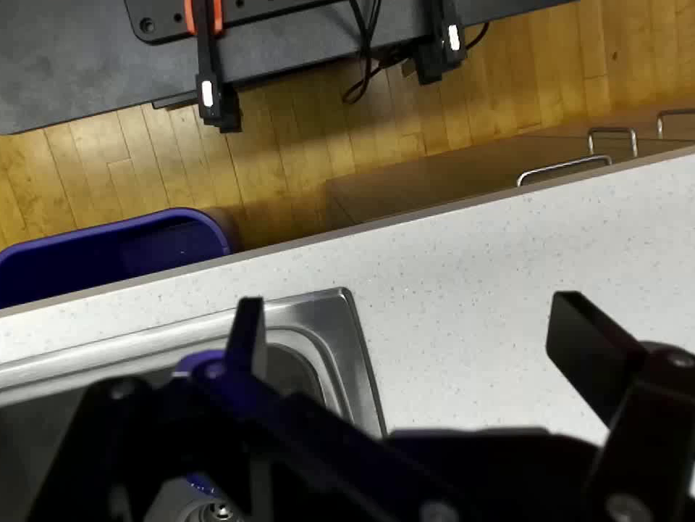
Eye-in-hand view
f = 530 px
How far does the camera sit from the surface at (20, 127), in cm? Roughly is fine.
42 centimeters.

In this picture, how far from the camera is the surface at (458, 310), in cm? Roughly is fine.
48 centimeters.

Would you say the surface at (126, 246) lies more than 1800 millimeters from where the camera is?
No.

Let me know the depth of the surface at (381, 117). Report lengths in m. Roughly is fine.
1.29 meters.

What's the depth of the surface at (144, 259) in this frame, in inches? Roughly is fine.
39 inches.

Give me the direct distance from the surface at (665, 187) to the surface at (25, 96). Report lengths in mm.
550 millimeters.

